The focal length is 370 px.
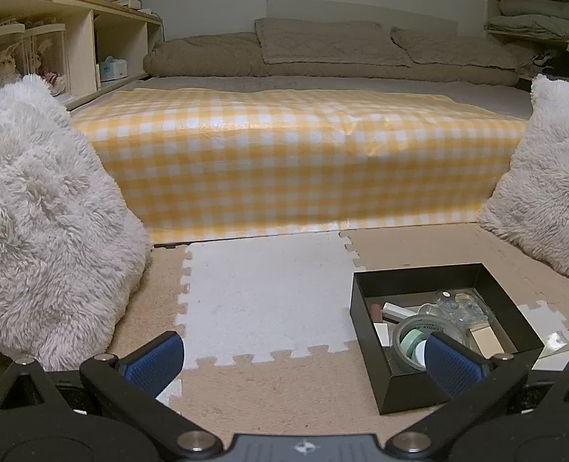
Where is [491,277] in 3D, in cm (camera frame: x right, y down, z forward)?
(28.9, 6.3, 45.0)

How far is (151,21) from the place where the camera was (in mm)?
1469

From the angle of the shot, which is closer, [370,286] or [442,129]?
[370,286]

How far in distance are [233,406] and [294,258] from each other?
31.0 centimetres

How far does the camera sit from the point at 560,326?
1.440 ft

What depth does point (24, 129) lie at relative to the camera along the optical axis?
368 millimetres

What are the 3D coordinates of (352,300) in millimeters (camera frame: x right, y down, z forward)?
(91, 94, 483)

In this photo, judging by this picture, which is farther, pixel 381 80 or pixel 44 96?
pixel 381 80

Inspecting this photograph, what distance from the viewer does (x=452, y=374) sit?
106mm

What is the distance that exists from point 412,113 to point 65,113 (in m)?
0.607

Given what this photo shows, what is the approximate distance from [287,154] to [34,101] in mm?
415

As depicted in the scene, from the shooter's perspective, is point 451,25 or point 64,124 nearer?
point 64,124

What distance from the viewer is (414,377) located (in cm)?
32.1

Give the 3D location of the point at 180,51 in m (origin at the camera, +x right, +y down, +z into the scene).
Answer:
(-0.487, -0.837, 1.503)

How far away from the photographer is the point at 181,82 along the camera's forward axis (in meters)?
1.400

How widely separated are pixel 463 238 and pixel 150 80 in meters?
1.331

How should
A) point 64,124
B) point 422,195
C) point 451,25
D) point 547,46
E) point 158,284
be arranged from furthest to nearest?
point 451,25 > point 547,46 > point 422,195 > point 158,284 > point 64,124

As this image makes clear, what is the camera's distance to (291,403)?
373 millimetres

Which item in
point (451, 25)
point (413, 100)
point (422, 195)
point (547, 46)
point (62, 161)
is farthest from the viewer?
point (451, 25)

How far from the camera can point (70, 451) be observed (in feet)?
0.161

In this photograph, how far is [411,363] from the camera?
34.5 centimetres

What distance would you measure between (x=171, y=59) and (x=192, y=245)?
3.907 feet

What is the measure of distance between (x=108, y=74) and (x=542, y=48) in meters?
2.350
